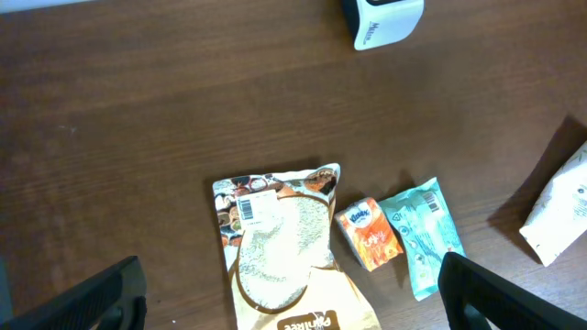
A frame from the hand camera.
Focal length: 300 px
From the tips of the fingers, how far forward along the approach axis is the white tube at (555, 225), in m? 0.225 m.
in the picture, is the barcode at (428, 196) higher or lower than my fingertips Higher.
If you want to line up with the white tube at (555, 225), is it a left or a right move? Right.
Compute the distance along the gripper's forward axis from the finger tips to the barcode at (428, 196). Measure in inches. 9.4 in.
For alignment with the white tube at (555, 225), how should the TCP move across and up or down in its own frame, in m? Right: 0.324 m, down: 0.154 m.
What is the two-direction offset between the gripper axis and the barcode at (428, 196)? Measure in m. Right: 0.164 m, down: 0.121 m.
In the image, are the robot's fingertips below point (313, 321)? No.
